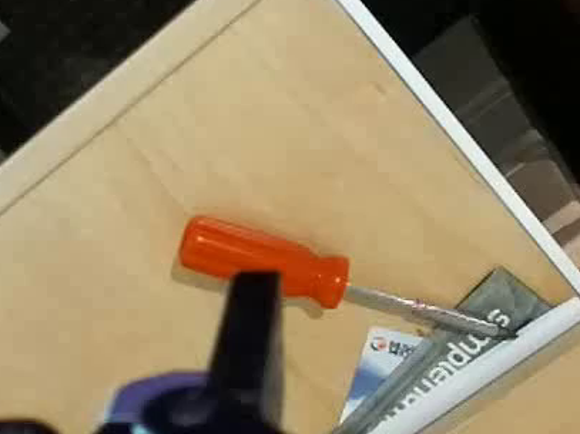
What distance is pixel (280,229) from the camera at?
About 0.56 m.
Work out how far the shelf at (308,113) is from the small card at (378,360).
About 0.15 m.
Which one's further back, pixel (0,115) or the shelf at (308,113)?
Pixel (0,115).
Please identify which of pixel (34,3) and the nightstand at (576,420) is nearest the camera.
The nightstand at (576,420).
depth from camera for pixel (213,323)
About 0.59 m.
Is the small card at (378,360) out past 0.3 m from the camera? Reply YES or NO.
YES.
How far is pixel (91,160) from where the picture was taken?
About 0.55 m.
